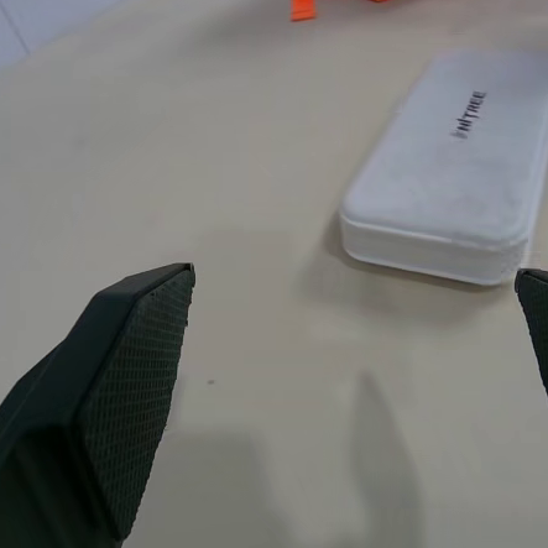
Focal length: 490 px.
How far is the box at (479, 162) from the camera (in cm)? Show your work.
Real size ≈ 7.4 cm
Opposite edges: (378, 142), (546, 176)
Size in pixels = √((546 − 378)² + (176 − 142)²) = 171 px
Depth = focal length × real size / size in pixels = 490 × 7.4 / 171 = 21.2 cm
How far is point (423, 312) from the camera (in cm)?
18.9
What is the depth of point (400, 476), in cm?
14.9
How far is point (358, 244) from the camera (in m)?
0.206
